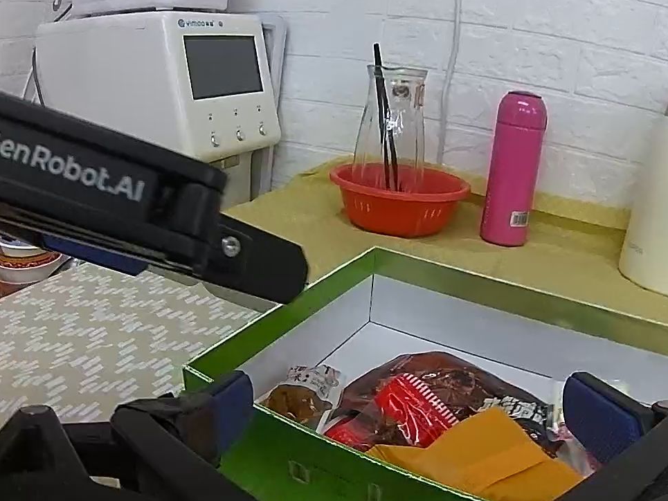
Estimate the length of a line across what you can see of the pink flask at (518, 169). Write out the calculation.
True span ~ 6.2 cm
Endpoints: (490, 165), (537, 172)
Span in pixels = sqrt((537 - 490)**2 + (172 - 165)**2) = 48 px
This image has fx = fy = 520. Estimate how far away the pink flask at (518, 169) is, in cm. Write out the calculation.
Distance from the camera = focal length * true span / span in pixels = 520 * 6.2 / 48 = 67.2 cm
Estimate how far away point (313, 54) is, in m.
0.801
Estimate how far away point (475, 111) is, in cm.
73.3
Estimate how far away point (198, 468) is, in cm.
6.7
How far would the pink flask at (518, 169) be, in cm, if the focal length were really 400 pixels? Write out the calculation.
Distance from the camera = focal length * true span / span in pixels = 400 * 6.2 / 48 = 51.7 cm
